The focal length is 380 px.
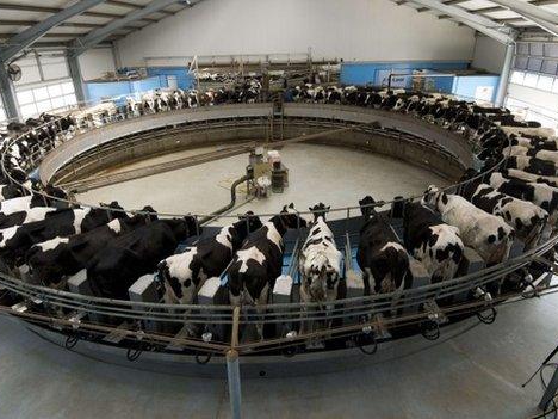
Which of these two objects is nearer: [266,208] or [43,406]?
[43,406]

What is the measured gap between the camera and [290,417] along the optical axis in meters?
4.53

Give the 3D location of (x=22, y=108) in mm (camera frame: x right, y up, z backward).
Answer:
(-12915, 5090, -18593)

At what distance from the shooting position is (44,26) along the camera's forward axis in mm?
15614

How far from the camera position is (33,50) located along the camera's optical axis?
19.0 m

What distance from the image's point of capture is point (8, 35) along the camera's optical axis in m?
15.9

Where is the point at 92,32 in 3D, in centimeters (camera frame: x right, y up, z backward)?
(-1065, 1006, -2131)

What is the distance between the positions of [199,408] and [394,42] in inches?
983

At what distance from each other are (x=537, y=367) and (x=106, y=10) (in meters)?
21.5

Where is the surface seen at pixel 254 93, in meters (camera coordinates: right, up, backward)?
(-1.20, 5.56, -18.42)

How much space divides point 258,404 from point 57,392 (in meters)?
2.60

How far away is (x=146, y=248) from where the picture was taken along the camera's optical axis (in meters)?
5.50

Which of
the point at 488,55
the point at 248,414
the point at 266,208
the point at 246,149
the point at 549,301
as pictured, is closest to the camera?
the point at 248,414

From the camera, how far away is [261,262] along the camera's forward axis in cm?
498

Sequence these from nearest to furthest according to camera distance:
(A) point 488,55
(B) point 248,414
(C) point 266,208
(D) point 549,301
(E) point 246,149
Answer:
(B) point 248,414 < (D) point 549,301 < (C) point 266,208 < (E) point 246,149 < (A) point 488,55

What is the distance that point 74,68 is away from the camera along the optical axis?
22.2m

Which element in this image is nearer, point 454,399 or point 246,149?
point 454,399

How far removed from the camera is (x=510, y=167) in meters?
9.04

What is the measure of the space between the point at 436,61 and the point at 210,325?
24.8 m

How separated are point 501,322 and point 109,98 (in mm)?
18973

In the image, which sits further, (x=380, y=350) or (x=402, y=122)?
(x=402, y=122)

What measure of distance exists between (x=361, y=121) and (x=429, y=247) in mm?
11381

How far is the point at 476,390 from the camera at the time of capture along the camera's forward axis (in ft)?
16.1
